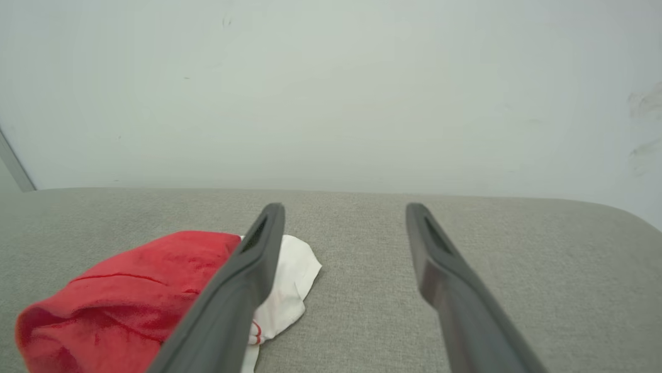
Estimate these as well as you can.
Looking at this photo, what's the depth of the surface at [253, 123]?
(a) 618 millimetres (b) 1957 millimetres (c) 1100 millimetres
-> (a)
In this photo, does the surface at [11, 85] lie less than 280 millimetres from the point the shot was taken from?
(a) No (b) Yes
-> (a)
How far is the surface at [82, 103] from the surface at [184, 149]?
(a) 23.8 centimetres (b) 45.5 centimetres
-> (a)
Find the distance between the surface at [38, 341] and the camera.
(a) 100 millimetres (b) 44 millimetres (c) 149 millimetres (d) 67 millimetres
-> (c)
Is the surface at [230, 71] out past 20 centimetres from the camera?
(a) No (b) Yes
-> (b)
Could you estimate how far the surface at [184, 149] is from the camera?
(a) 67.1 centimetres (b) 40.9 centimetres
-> (a)
